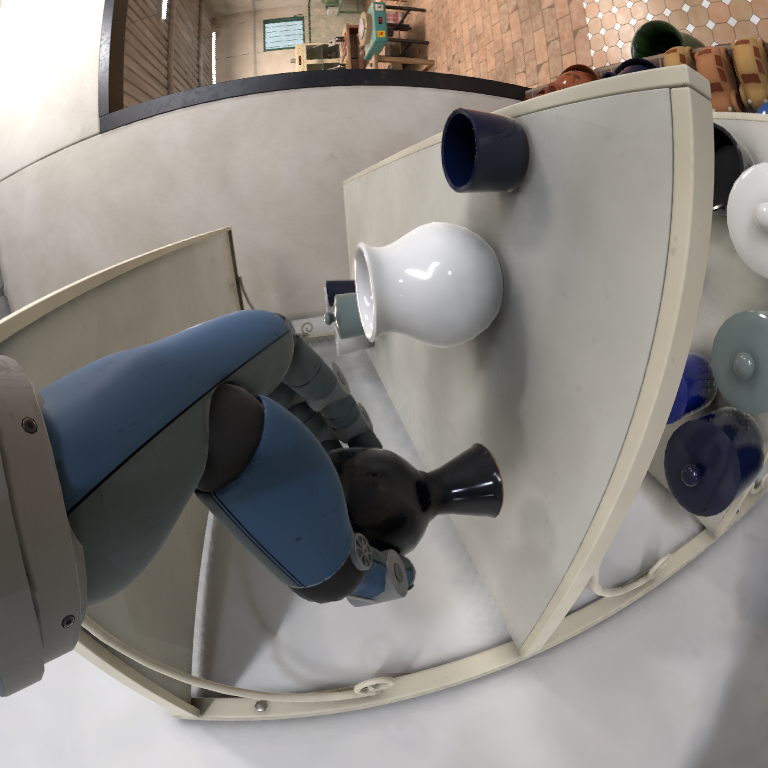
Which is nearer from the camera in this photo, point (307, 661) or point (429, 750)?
point (429, 750)

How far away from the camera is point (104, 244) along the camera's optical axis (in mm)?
1153

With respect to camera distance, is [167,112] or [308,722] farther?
[167,112]

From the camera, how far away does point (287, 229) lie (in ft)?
4.416

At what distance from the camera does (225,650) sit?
35.7cm

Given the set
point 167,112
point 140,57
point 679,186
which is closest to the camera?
point 679,186

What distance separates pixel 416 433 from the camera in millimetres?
667

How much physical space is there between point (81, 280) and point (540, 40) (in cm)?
287.8

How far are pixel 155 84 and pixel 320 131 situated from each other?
3.592 m

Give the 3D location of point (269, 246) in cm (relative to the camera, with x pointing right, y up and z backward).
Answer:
(-46.0, 55.2, -135.9)

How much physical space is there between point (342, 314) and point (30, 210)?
161.9 centimetres

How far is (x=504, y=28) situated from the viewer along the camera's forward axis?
1785mm

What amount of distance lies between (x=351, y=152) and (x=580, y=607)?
155.0cm

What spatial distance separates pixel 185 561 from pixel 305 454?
17.04 inches

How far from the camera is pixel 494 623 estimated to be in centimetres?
38.7

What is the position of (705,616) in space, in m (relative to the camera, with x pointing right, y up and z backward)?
(0.458, -0.331, -0.304)

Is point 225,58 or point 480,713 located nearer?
point 480,713

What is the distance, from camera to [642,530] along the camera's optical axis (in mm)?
471

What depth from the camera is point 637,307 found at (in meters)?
0.157

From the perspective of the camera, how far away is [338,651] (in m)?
0.367

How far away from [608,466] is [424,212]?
0.373 m

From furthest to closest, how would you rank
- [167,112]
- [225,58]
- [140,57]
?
[225,58]
[140,57]
[167,112]

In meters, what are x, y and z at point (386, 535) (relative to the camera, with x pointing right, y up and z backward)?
(0.002, -0.093, -0.213)
